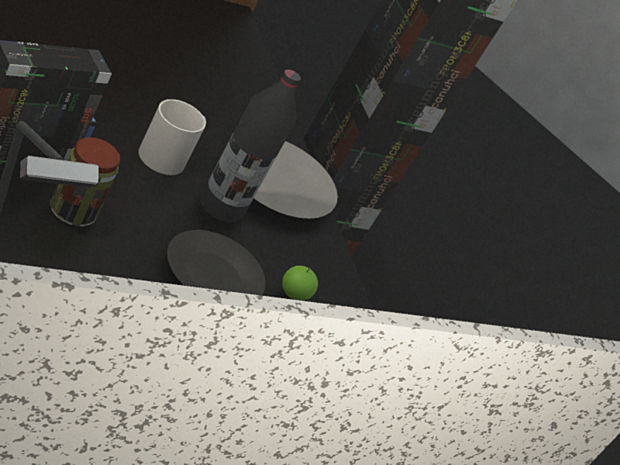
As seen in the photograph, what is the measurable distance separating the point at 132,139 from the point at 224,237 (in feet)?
0.944

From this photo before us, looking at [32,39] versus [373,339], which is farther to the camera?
[32,39]

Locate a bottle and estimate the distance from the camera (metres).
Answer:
[252,150], 1.997 metres

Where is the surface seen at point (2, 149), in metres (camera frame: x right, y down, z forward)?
(-0.513, -0.139, 1.908)

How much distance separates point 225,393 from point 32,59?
813 mm

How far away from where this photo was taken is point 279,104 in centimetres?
195.6

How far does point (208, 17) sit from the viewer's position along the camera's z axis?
2.633 m

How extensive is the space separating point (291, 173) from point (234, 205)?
0.263 metres

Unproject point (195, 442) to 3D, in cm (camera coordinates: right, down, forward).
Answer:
(-13.0, 23.9, 129.6)

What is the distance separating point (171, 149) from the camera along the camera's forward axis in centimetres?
208.4

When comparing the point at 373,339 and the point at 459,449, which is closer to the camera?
the point at 373,339

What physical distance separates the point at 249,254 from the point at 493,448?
2.244 ft

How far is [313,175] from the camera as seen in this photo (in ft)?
7.610

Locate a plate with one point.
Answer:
(215, 263)

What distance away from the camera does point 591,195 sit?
4.883 metres

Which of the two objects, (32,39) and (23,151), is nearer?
(23,151)

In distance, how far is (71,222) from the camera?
74.38 inches

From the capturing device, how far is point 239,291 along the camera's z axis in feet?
6.430

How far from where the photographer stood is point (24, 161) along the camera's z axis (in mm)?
1372
